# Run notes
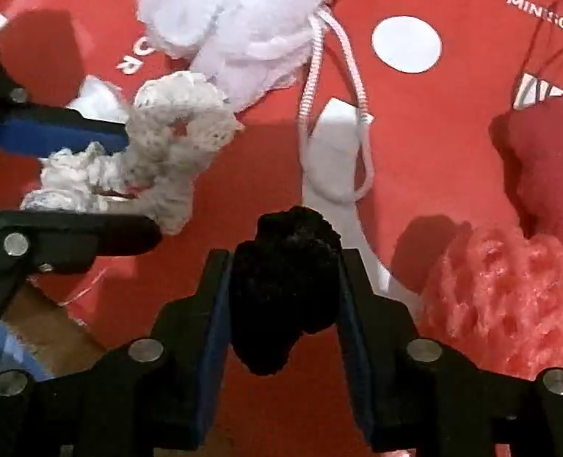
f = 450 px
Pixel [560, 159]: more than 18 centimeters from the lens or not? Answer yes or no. No
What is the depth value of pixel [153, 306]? About 16.9 centimeters
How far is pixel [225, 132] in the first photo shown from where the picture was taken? About 14.7 centimeters
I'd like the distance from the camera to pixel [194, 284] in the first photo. About 17.1 centimeters
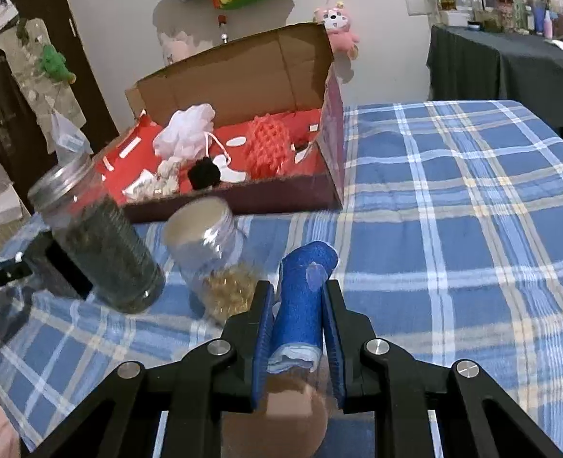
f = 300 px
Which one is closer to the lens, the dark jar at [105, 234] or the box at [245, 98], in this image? The dark jar
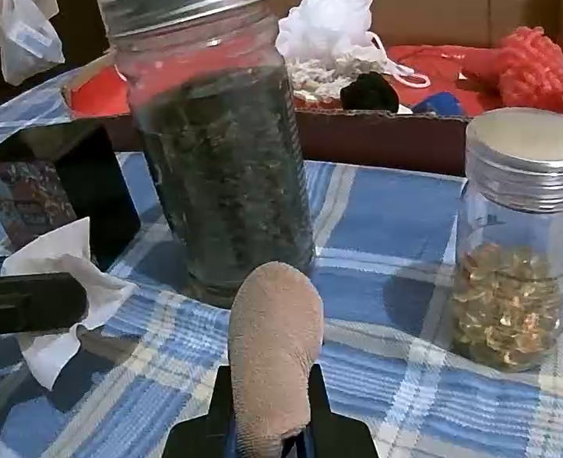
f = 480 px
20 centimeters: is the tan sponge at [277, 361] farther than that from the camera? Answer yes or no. No
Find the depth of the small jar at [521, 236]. About 12.1 centimeters
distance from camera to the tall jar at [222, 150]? About 15.3 centimeters
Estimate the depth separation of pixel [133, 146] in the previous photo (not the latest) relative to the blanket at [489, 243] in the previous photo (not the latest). About 28.7 centimeters
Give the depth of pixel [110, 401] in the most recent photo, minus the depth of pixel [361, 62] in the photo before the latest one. -96.8 centimeters
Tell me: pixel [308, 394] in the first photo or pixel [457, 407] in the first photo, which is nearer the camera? Pixel [457, 407] in the first photo
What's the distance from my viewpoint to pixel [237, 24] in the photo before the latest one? About 111.2 centimeters
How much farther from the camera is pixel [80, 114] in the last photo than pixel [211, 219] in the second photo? 17.9 centimeters
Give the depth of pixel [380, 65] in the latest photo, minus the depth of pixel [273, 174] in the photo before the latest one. 4.6 centimeters
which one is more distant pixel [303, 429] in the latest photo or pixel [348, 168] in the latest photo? Pixel [348, 168] in the latest photo
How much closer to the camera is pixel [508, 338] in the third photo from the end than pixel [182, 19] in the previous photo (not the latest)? 102.2 centimeters
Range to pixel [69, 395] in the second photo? About 16.4 centimeters
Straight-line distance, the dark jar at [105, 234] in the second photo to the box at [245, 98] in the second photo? About 35.0 centimeters
